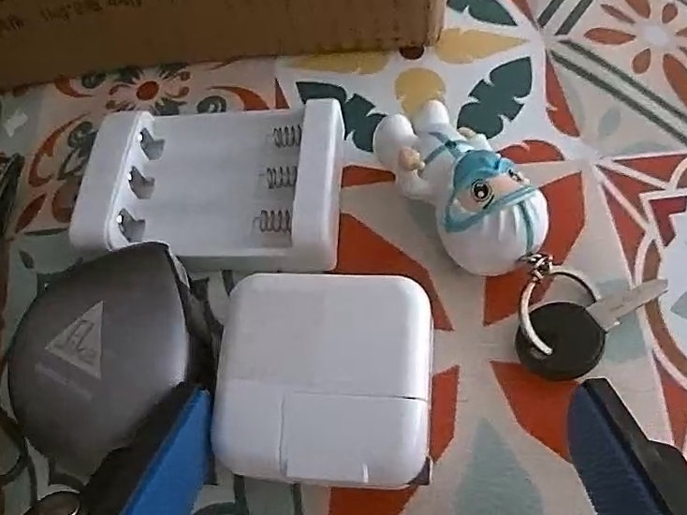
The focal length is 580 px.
Moving the small figurine keychain near (488, 207) only sideways to close the gap with the white charger near (327, 360), does it go right or left?

left

Is a leftward sweep from the image centre the one that risks meeting the small figurine keychain near (488, 207)?

no

Starting at the middle of the photo, does the path to the black-headed key near (577, 330) head away from or towards the left border?

away from

From the camera's view, would pushing the white charger near (327, 360) on its right side make it slide toward the black-headed key near (577, 330)?

no

